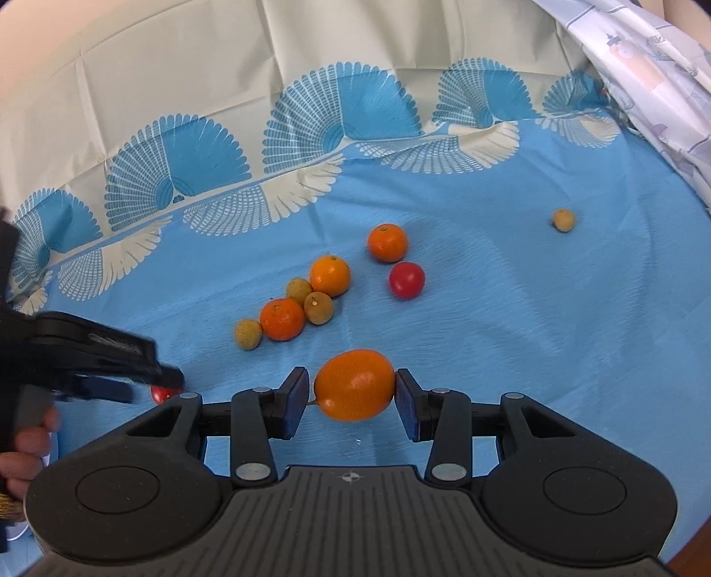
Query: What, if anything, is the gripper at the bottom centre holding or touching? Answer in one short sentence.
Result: It has a round orange fruit between its two fingertips.
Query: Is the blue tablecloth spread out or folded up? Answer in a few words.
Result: Spread out
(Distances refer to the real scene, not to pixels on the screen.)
Query: The spot at pixel (163, 81) from the spot at pixel (234, 359), distance?
Result: That's roughly 18.0 inches.
Query: How distant is the orange citrus fruit located at (354, 384) from the lone small yellowish fruit located at (563, 219)?
Result: Close to 12.0 inches.
Query: In this picture, how far from the camera is the lone small yellowish fruit located at (563, 219)?
Result: Its depth is about 11.7 inches.
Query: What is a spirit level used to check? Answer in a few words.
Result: Whether a surface is level or plumb
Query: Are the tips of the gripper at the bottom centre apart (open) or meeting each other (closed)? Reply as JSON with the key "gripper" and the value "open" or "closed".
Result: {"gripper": "open"}
